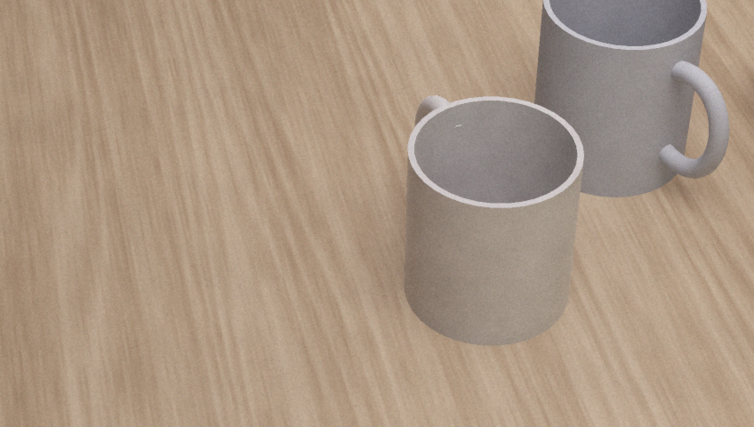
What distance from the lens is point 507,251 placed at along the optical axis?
79.2 centimetres

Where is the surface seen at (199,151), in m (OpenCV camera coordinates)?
(-0.095, -0.033, 0.939)

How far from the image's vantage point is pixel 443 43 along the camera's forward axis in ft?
3.331

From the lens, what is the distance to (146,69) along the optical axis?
994mm

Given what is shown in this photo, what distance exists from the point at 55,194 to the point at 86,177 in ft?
0.065

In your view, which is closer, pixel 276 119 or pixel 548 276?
pixel 548 276

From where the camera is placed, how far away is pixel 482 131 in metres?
0.845

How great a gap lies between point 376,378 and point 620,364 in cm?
11.4

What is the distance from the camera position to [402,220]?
0.899m

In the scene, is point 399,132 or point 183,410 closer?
point 183,410

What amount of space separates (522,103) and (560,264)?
79 mm

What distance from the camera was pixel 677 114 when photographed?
2.926 ft

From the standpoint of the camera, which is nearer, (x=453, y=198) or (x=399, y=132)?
(x=453, y=198)

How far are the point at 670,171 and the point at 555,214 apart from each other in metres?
0.150

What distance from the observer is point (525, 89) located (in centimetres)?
98.3

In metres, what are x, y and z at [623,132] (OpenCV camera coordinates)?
(0.124, -0.040, 0.885)

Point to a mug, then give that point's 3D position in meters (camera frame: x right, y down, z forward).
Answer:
[629,89], at (0.125, -0.061, 0.867)

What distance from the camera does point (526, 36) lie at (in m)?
1.021
